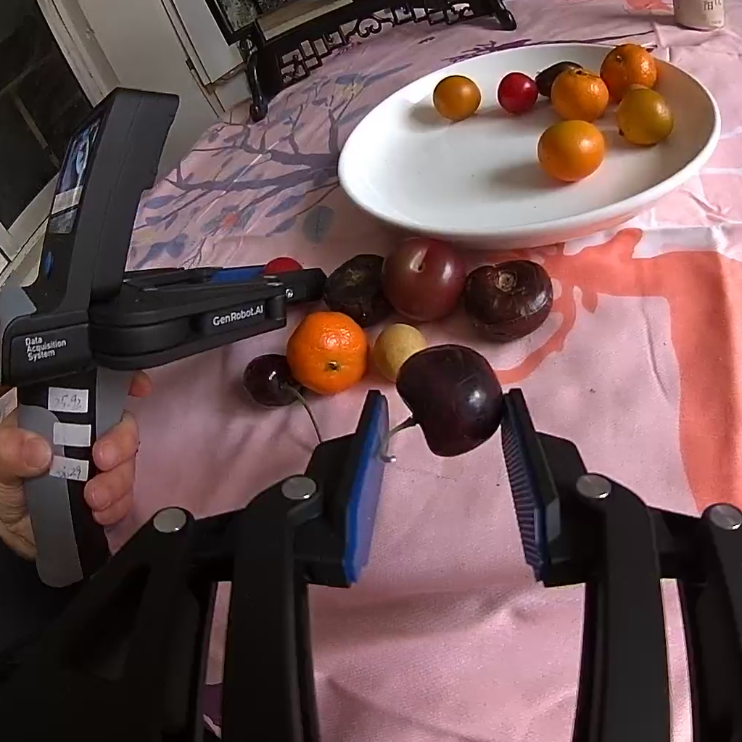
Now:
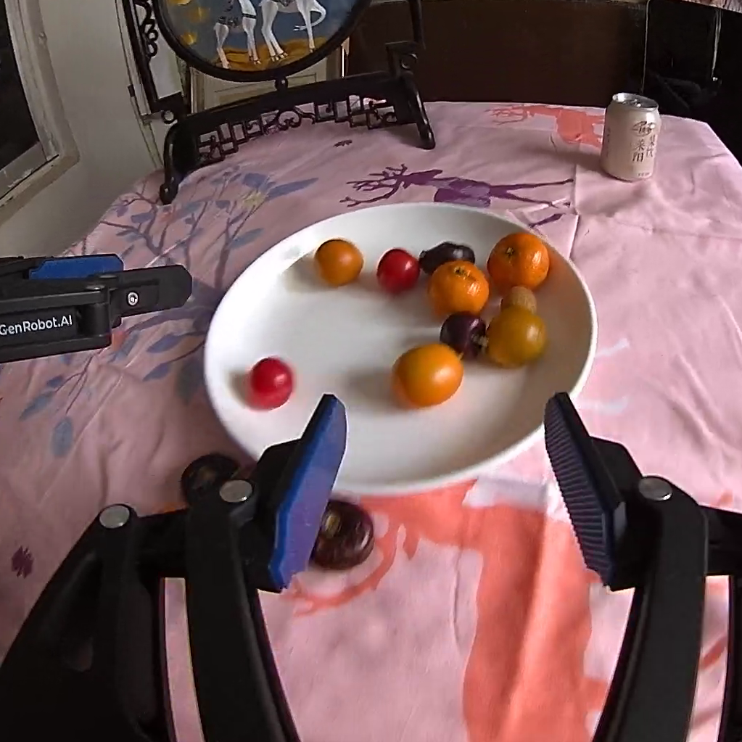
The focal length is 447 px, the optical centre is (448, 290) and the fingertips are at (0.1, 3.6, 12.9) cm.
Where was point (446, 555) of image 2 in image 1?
[629, 303]
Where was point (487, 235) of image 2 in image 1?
[594, 56]
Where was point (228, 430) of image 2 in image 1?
[384, 221]
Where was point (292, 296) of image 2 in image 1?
[417, 134]
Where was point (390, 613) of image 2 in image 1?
[583, 372]
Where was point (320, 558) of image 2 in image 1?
[498, 317]
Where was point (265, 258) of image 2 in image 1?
[384, 105]
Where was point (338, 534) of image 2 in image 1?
[515, 288]
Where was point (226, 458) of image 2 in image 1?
[373, 255]
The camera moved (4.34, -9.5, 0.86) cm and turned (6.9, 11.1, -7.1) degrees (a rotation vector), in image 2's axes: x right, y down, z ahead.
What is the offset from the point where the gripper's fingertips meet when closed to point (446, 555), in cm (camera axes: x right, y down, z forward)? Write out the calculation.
In image 1: (629, 303)
Lens distortion: too large to triangulate
Depth ≈ 19.6 cm
Right of the camera ≈ -0.1 cm
Down from the camera ≈ 13.3 cm
From the fingertips = (right, down, depth) - fingertips = (-0.1, 13.3, 19.6) - (0.1, 3.6, 12.9) = (-0.2, 9.7, 6.7) cm
Would the fingertips close on that exact spot? no
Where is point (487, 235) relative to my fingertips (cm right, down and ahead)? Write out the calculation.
In image 1: (594, 56)
Lens distortion: too large to triangulate
Depth ≈ 35.9 cm
Right of the camera = (x - centre x) * depth / focal length = (487 - 448) * 35.9 / 447 = 3.1 cm
Down from the camera = (y - centre y) * depth / focal length = (235 - 290) * 35.9 / 447 = -4.4 cm
From the fingertips = (right, down, depth) - fingertips = (3.1, -4.4, 35.9) - (0.1, 3.6, 12.9) = (3.0, -8.0, 23.0) cm
Would the fingertips close on that exact spot? no
